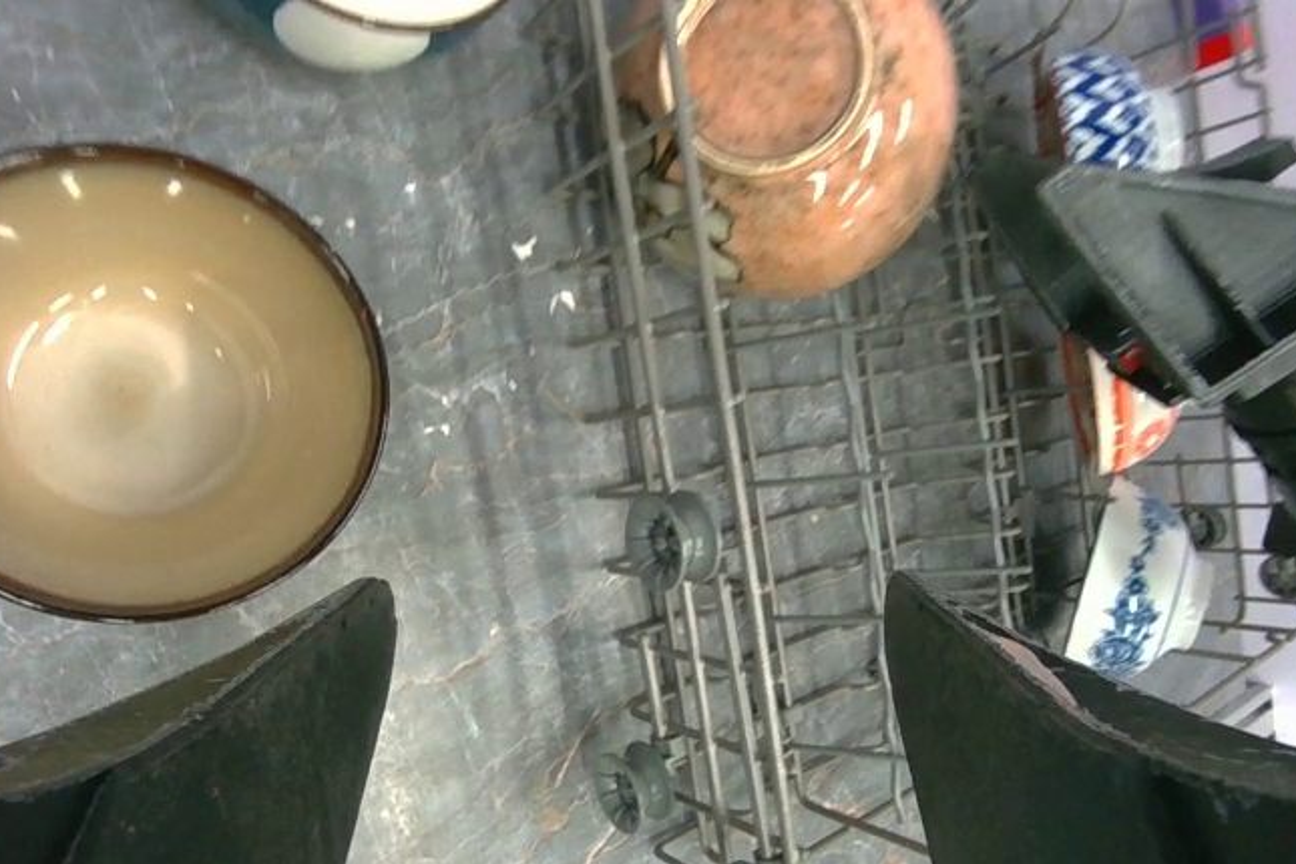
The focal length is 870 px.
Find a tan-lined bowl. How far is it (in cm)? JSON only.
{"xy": [115, 380], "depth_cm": 24.1}
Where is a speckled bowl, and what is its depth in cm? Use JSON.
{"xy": [818, 75], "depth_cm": 26.4}
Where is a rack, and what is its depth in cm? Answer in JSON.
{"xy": [848, 453], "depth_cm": 42.6}
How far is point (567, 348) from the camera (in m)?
0.336
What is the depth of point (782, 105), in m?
0.266
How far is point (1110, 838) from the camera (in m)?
0.076
